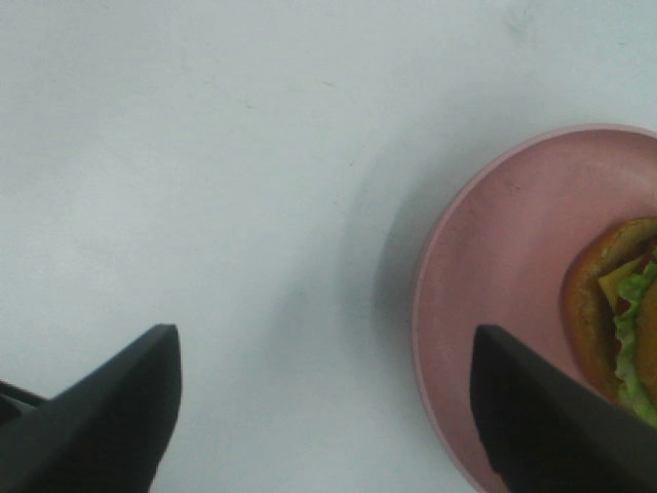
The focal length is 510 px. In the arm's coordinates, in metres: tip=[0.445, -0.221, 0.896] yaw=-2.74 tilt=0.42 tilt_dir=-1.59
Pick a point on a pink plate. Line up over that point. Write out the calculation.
Pink plate: at (503, 247)
Going straight down, the gripper lands at: (272, 291)
Gap right in the image: about 0.126 m
Gap up in the image: about 0.024 m
Image right, in the arm's axes = (cos(yaw), sin(yaw)) = (cos(-2.74), sin(-2.74)) = (-0.920, -0.391)
Image up, in the arm's axes = (-sin(yaw), cos(yaw)) = (0.391, -0.920)
Move = gap right * image right + gap up * image up = 0.126 * (-0.920, -0.391) + 0.024 * (0.391, -0.920) = (-0.107, -0.071) m
Target = tip + move = (0.445, -0.221) + (-0.107, -0.071) = (0.338, -0.292) m
Distance to move = sqrt((-0.107)^2 + (-0.071)^2) = 0.128 m
Already lined up (within 0.02 m)? 0.128 >= 0.02, so no
